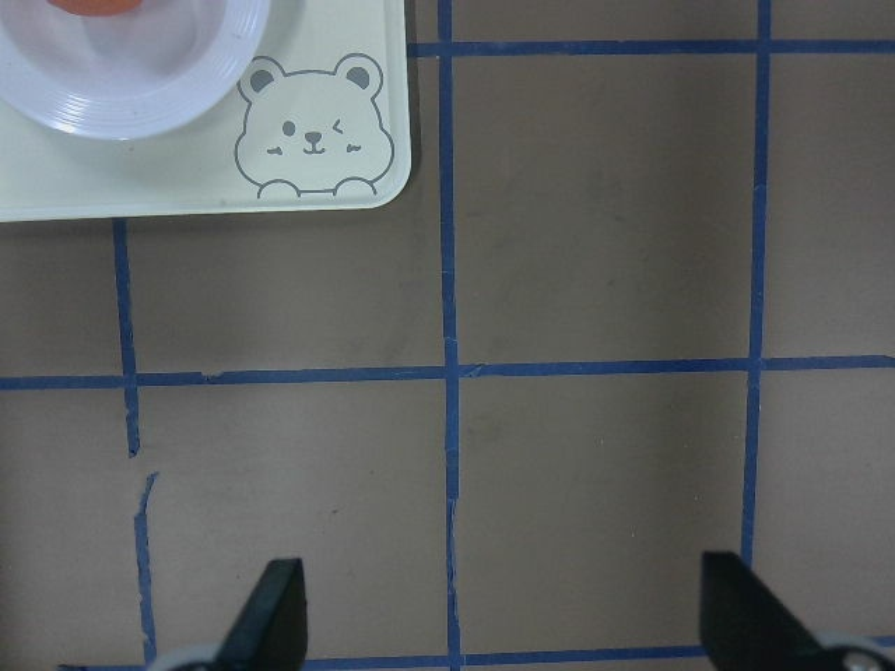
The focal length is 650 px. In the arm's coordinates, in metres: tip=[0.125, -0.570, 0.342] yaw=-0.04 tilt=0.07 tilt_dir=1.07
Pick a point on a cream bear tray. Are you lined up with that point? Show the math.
Cream bear tray: pixel (309, 133)
Spot straight below the gripper: (454, 387)
Error right in the picture ≈ -0.104 m
Error up in the picture ≈ 0.192 m
Picture right, in the arm's axes = (cos(yaw), sin(yaw)) = (cos(-0.04), sin(-0.04)) = (0.999, -0.040)
Picture up, in the arm's axes = (-sin(yaw), cos(yaw)) = (0.040, 0.999)
Move = error right * picture right + error up * picture up = -0.104 * (0.999, -0.040) + 0.192 * (0.040, 0.999) = (-0.096, 0.196) m
Goal = tip + move = (0.125, -0.570) + (-0.096, 0.196) = (0.029, -0.374) m
Length of the move = sqrt((-0.096)^2 + 0.196^2) = 0.218 m
Lined up (within 0.02 m)? 0.218 >= 0.02, so no
